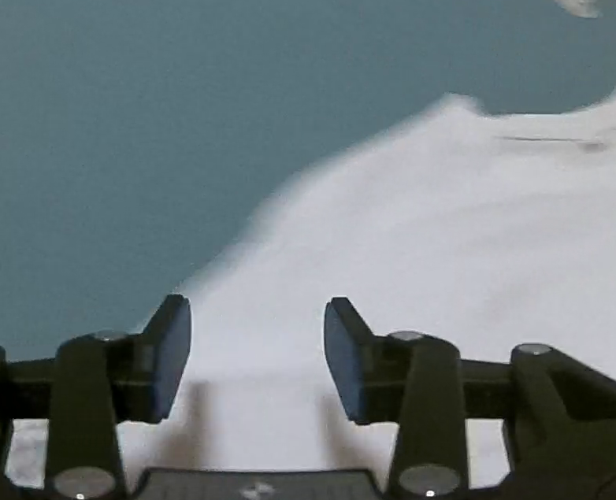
**Give me the depth of the spot at pixel (193, 2). Use meters.**
~0.371 meters.

**In terms of depth, which comes first from the camera: the spot at pixel (160, 53) or the spot at pixel (338, 213)?**
The spot at pixel (338, 213).

**i need the depth for the spot at pixel (283, 272)
Use meters.**
~0.239 meters.

**Find the distance between the spot at pixel (434, 331) and the camera. Use meters.**
~0.229 meters.

**What depth would a depth sensor at the camera report for the spot at pixel (529, 27) (meters)?**
~0.408 meters.

